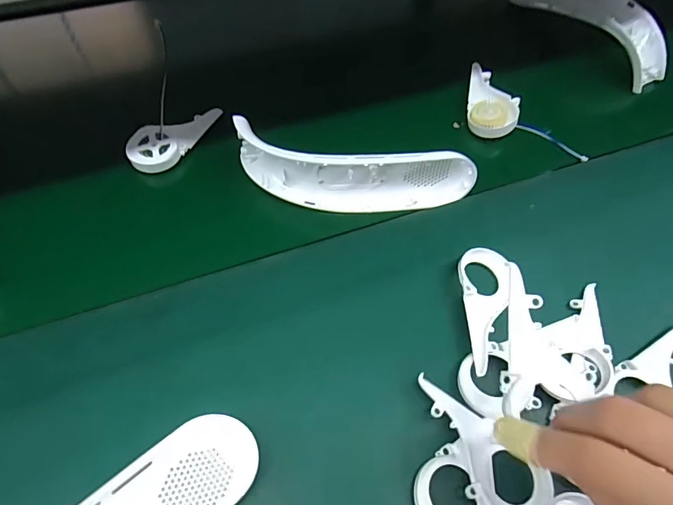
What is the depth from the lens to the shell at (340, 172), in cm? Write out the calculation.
Edge pixels: (239, 155), (468, 194)
True size parallel to the image plane ≈ 18.7 cm
Size in the image = √((468 - 239)² + (194 - 155)²) = 232 px
Focal length ≈ 430 px
Depth = focal length · true size / size in the image = 430 · 18.7 / 232 = 34.7 cm
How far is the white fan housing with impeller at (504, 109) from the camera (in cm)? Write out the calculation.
Edge pixels: (473, 63), (586, 161)
True size parallel to the image plane ≈ 14.2 cm
Size in the image = √((586 - 473)² + (161 - 63)²) = 150 px
Depth = focal length · true size / size in the image = 430 · 14.2 / 150 = 40.7 cm
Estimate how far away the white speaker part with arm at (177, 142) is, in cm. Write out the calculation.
Edge pixels: (127, 141), (218, 118)
True size parallel to the image plane ≈ 8.5 cm
Size in the image = √((218 - 127)² + (141 - 118)²) = 94 px
Depth = focal length · true size / size in the image = 430 · 8.5 / 94 = 38.9 cm
